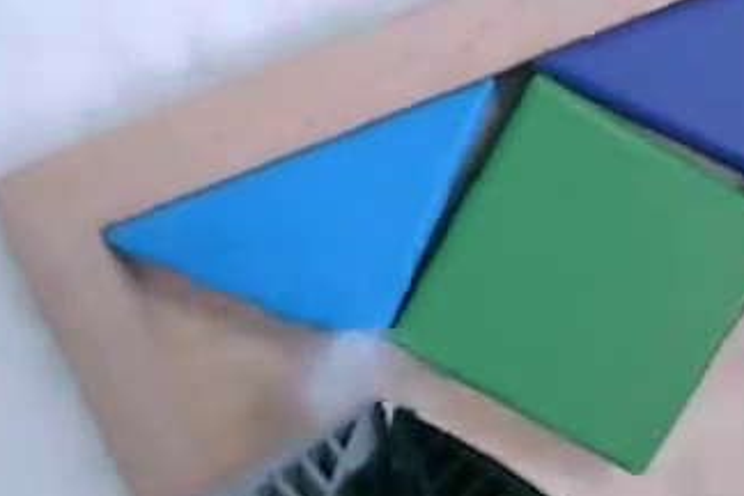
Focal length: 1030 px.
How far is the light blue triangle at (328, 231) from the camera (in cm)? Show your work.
True span ≈ 2.1 cm
Edge pixels: (299, 154), (366, 329)
Apparent span = sqrt((366 - 299)^2 + (329 - 154)^2) = 187 px
Depth = focal length * true span / apparent span = 1030 * 2.1 / 187 = 11.6 cm
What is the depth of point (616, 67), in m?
0.113
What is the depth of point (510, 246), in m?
0.116
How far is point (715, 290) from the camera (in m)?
0.117
